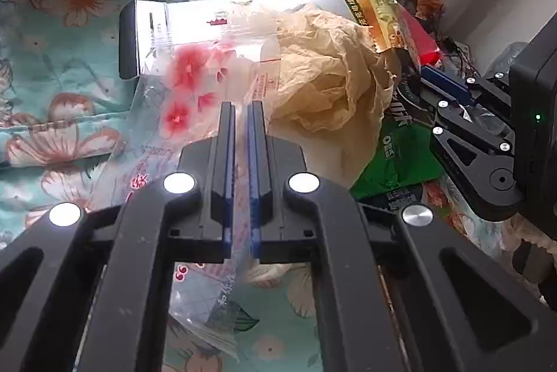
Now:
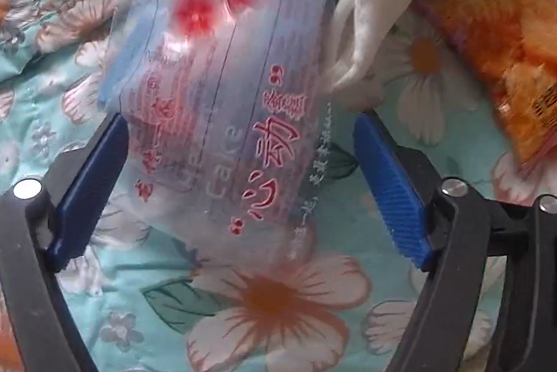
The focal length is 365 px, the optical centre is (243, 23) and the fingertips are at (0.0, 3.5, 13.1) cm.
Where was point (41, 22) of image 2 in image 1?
[11, 131]
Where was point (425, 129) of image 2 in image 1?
[303, 307]
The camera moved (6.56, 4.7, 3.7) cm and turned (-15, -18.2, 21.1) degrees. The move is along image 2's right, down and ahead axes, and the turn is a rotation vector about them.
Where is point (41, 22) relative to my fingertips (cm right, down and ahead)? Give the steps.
Same point in image 1: (11, 131)
Lens distortion: noticeable, but triangulation still works here
Corrected for the turn = (11, 131) rotated by (15, 18.2, -21.1) degrees = (184, 71)
Disparity in x = 184 - 41 = 143 px
Pixels from centre = 184 - 243 = -59 px
Depth = (focal length × move right - pixels from centre × move ahead) / disparity = (365 × 6.56 - (-59) × 3.7) / 143 = (2394.4 - (-218.3)) / 143 = 2612.7 / 143 = 18.3 cm
Right of the camera ≈ -11.4 cm
Down from the camera ≈ -0.1 cm
From the fingertips = (right, down, depth) - fingertips = (-11.4, -0.1, 18.3) - (0.0, 3.5, 13.1) = (-11.4, -3.6, 5.2) cm
Is that point where the fingertips would close? no
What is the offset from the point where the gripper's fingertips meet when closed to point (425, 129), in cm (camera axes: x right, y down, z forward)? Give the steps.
Same point in image 1: (303, 307)
Lens distortion: too large to triangulate
Depth by eye ≈ 14.3 cm
Right of the camera ≈ 8.1 cm
Down from the camera ≈ 4.7 cm
From the fingertips = (right, down, depth) - fingertips = (8.1, 4.7, 14.3) - (0.0, 3.5, 13.1) = (8.1, 1.2, 1.2) cm
Is that point where the fingertips would close? no
